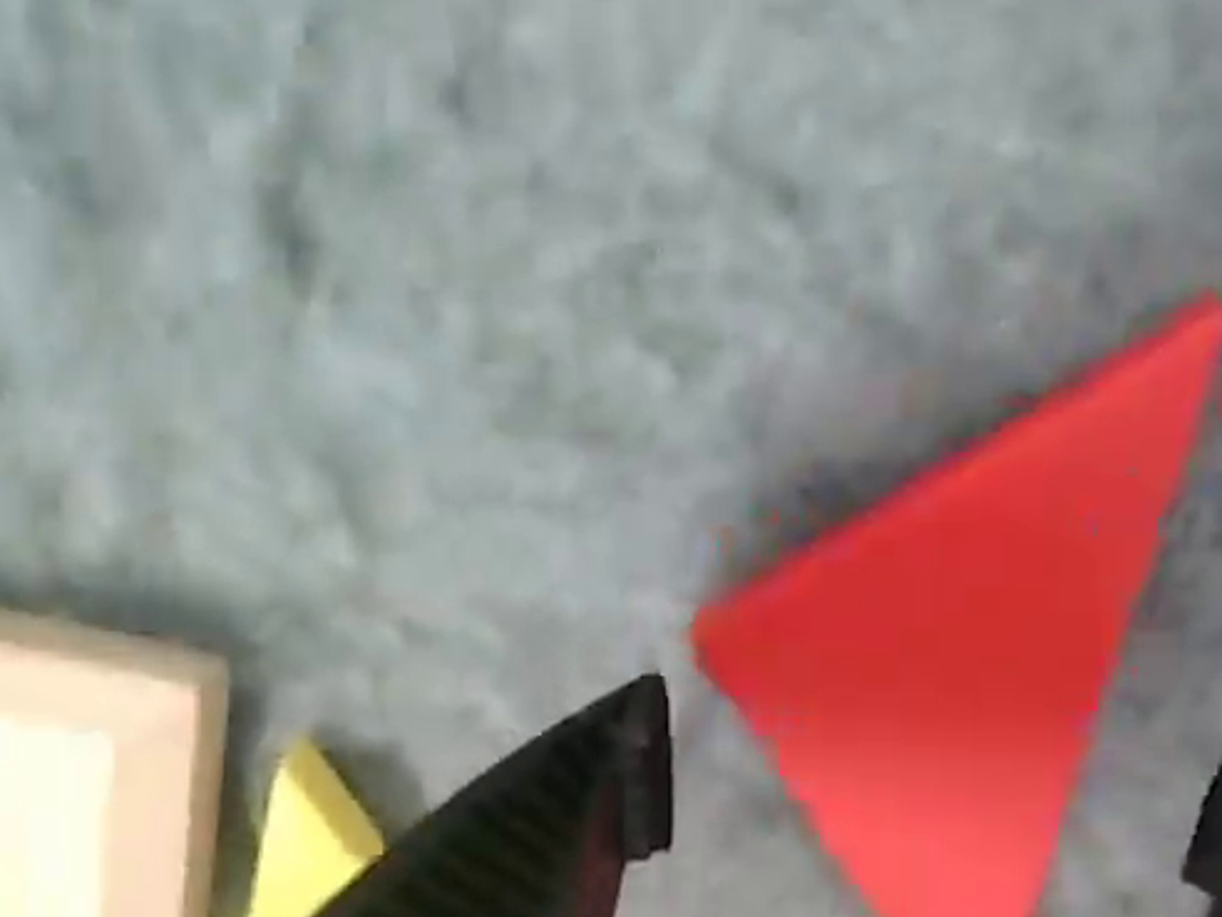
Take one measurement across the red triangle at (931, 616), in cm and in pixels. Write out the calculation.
Actual size ≈ 4.0 cm
Endpoints: (777, 564), (1109, 677)
Size in pixels = sqrt((1109 - 777)^2 + (677 - 564)^2) = 351 px
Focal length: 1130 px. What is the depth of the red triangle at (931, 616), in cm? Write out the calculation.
Distance from the camera = focal length * actual size / size in pixels = 1130 * 4.0 / 351 = 12.9 cm
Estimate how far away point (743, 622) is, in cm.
12.9
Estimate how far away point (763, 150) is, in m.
0.123
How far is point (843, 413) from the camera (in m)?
0.131
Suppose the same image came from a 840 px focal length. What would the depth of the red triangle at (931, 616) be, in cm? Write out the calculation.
Distance from the camera = focal length * actual size / size in pixels = 840 * 4.0 / 351 = 9.6 cm
